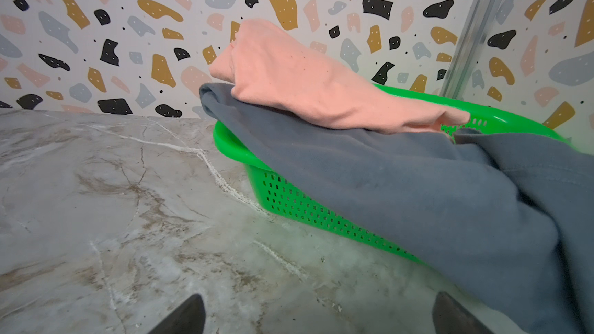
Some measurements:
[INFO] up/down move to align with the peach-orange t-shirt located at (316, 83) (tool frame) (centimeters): up 5.9
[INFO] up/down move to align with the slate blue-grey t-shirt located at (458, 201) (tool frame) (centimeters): up 1.3
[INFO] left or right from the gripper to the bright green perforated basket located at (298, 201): left
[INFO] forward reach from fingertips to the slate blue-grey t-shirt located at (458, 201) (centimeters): 5.1
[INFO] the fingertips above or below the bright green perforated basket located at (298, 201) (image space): below
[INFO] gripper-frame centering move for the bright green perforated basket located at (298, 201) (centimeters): left 1.9, down 4.3
